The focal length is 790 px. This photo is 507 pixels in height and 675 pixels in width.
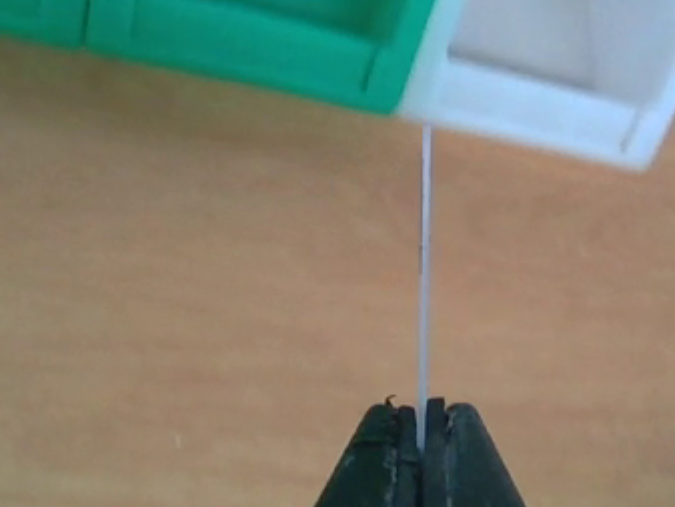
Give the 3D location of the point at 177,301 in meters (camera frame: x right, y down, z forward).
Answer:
(-0.059, 0.017, 0.304)

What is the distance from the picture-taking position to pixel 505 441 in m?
0.323

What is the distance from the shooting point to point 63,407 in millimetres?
286

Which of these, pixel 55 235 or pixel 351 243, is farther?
pixel 351 243

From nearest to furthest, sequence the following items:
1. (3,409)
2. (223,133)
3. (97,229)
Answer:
(3,409) → (97,229) → (223,133)

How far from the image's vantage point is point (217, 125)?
12.84 inches

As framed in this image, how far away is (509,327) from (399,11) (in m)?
0.141

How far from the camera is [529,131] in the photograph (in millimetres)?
327

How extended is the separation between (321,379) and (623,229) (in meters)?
0.163

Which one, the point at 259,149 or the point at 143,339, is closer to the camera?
the point at 143,339

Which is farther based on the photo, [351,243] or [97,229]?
[351,243]

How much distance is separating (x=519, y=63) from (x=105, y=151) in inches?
7.71

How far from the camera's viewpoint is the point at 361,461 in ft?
0.260

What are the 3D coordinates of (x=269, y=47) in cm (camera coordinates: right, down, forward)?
(-2.6, -7.8, 29.4)

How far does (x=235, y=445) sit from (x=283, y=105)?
0.139 meters

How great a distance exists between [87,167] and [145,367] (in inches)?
3.13

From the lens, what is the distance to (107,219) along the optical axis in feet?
1.002

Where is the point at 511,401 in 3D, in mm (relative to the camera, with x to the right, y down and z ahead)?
(73, 61, 327)

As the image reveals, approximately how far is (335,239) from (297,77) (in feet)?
0.225

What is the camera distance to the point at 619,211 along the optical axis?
14.44 inches

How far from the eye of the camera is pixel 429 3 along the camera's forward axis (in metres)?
0.288

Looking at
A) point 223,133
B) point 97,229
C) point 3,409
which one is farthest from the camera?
point 223,133

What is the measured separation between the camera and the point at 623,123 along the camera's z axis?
1.085 feet
